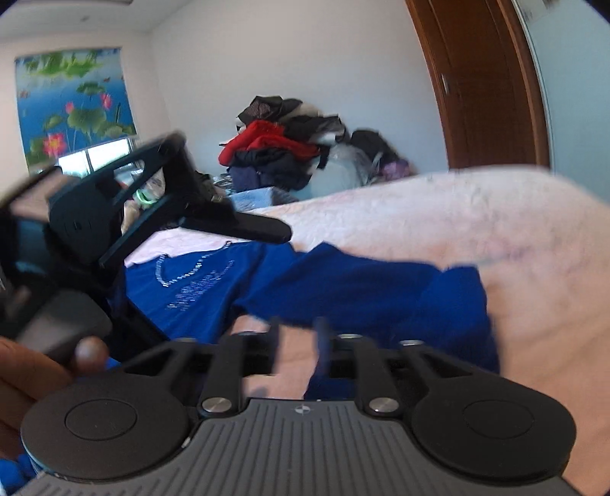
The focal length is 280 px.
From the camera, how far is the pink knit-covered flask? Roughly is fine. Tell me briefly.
No pink knit-covered flask in view, so I can't say.
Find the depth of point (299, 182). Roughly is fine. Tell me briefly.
It's about 1.8m away.
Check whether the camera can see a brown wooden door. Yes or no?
Yes
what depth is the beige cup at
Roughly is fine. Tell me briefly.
I can't tell, because I don't see any beige cup.
